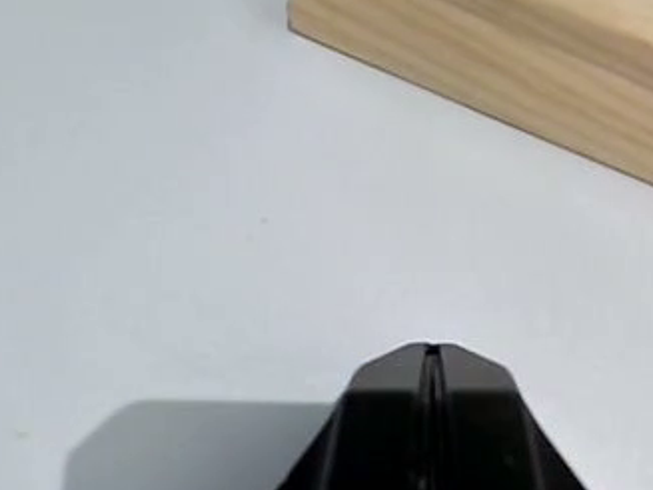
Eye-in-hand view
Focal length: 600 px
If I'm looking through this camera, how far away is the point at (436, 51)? I'd estimate 13.7 cm.
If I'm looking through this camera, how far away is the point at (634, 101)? I'd estimate 12.2 cm.
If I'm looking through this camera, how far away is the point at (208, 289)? I'd estimate 11.8 cm.
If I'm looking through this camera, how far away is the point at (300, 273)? I'd estimate 12.0 cm.
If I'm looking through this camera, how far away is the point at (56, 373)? I'd estimate 11.1 cm.
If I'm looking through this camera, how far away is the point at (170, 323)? I'd estimate 11.5 cm.
